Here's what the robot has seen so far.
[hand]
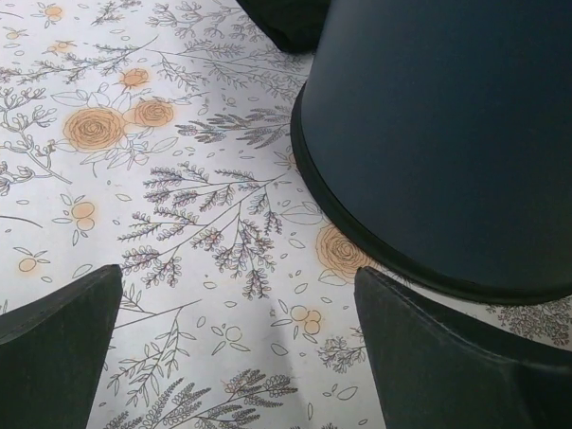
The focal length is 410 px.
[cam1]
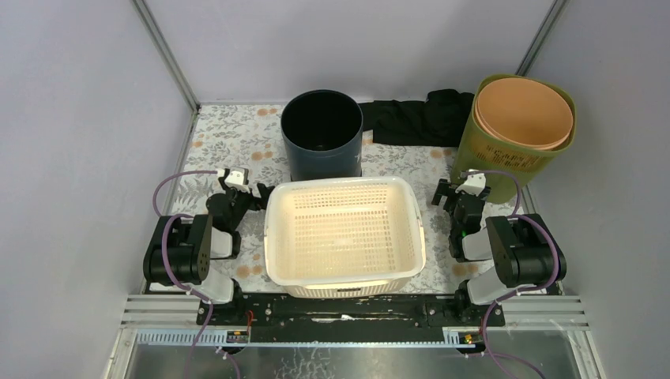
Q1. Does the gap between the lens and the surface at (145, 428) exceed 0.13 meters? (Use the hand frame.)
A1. Yes

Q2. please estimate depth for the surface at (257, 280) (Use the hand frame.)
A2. 0.222 meters

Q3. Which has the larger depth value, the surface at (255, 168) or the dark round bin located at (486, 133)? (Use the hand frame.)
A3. The surface at (255, 168)

